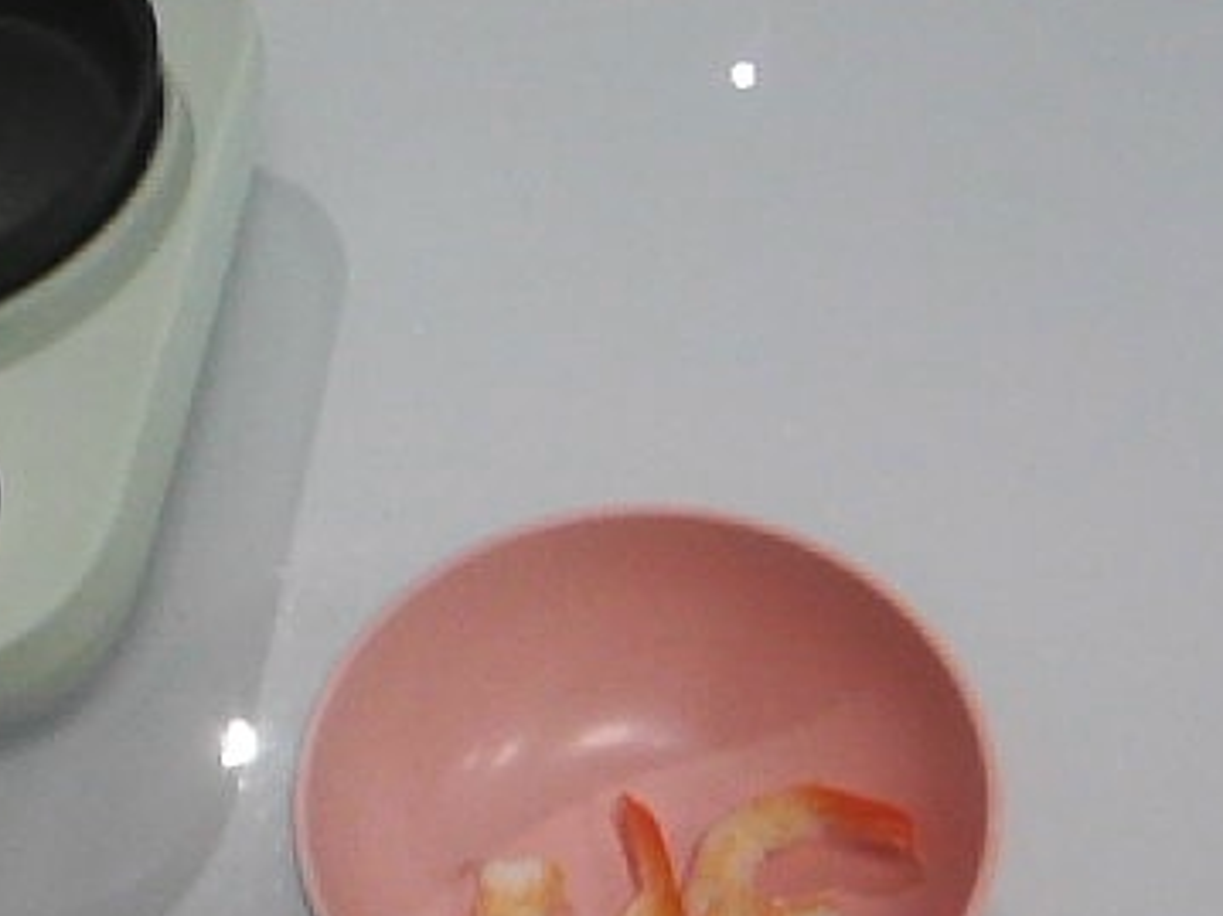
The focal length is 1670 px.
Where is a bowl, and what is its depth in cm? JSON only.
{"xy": [686, 662], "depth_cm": 38.1}
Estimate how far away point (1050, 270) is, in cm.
48.3
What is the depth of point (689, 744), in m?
0.39
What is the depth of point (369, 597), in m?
0.42
